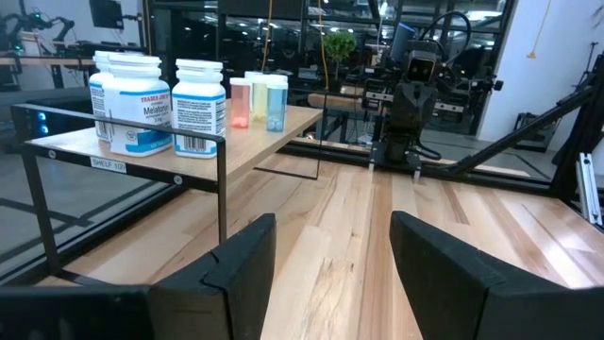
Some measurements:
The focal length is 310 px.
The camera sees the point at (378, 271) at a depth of 38 cm.
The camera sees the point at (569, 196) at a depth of 66 cm.
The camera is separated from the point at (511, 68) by 359 cm.
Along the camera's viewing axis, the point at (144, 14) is 306 cm out.
